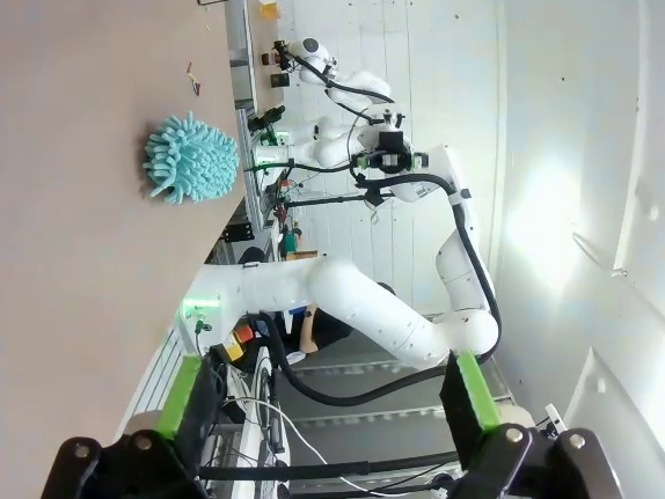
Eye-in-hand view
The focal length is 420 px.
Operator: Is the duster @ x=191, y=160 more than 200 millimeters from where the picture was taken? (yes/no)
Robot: Yes
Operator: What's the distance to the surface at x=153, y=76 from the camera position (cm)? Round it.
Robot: Looks like 47 centimeters.
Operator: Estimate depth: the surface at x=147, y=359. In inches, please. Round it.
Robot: Looks like 16 inches.
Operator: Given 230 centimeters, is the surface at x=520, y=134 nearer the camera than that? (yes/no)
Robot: No
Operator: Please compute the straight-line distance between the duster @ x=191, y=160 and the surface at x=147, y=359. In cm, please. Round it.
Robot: About 24 centimeters.
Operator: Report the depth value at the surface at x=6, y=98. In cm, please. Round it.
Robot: The camera is 22 centimeters from the surface at x=6, y=98.
